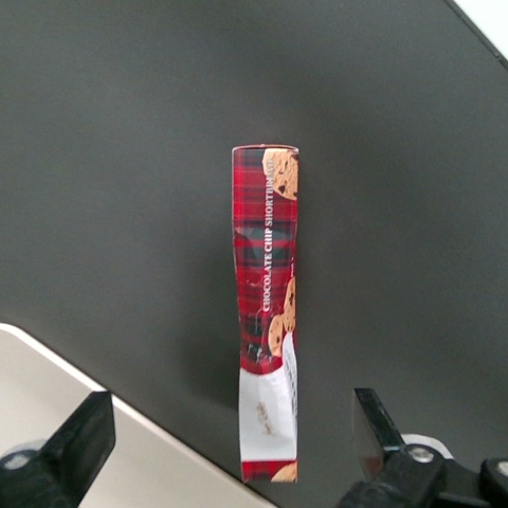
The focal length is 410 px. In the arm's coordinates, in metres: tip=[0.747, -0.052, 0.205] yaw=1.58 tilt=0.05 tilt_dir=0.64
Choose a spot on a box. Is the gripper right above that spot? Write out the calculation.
Box: pixel (266, 308)
Going straight down, the gripper lands at: (235, 305)
Offset right in the image ≈ 0.020 m
Offset up in the image ≈ 0.000 m
Image right, in the arm's axes = (cos(yaw), sin(yaw)) = (cos(1.58), sin(1.58)) = (-0.009, 1.000)
Image up, in the arm's axes = (-sin(yaw), cos(yaw)) = (-1.000, -0.009)
Move = offset right · image right + offset up · image up = 0.020 · (-0.009, 1.000) + 0.000 · (-1.000, -0.009) = (0.000, 0.020) m
Goal = tip + move = (0.747, -0.052) + (0.000, 0.020) = (0.747, -0.032) m
Distance to move = √(0.000² + 0.020²) = 0.02000 m
Lined up (within 0.02 m)? 0.02000 ≥ 0.02, so no
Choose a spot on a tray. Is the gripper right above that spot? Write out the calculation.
Tray: pixel (3, 402)
Going straight down, the gripper lands at: (235, 305)
Offset right in the image ≈ -0.212 m
Offset up in the image ≈ -0.115 m
Image right, in the arm's axes = (cos(yaw), sin(yaw)) = (cos(1.58), sin(1.58)) = (-0.009, 1.000)
Image up, in the arm's axes = (-sin(yaw), cos(yaw)) = (-1.000, -0.009)
Move = offset right · image right + offset up · image up = -0.212 · (-0.009, 1.000) + (-0.115) · (-1.000, -0.009) = (0.117, -0.211) m
Goal = tip + move = (0.747, -0.052) + (0.117, -0.211) = (0.864, -0.263) m
Distance to move = √(0.117² + (-0.211)²) = 0.241 m
Lined up (within 0.02 m)? 0.241 ≥ 0.02, so no
